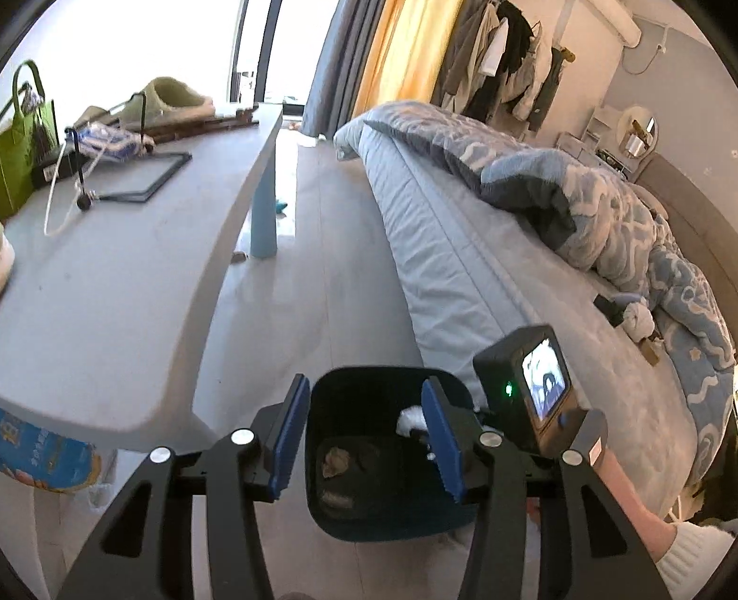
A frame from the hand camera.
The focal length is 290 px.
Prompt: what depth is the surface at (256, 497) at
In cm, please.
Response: 6.1 cm

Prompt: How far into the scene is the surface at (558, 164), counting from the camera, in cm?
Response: 31.1 cm

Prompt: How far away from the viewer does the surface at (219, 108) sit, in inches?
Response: 17.2 in

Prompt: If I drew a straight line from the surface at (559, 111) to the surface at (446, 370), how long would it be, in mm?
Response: 2624 mm

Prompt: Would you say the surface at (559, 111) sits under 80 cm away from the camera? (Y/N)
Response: N

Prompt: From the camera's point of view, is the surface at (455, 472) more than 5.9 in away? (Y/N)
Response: N

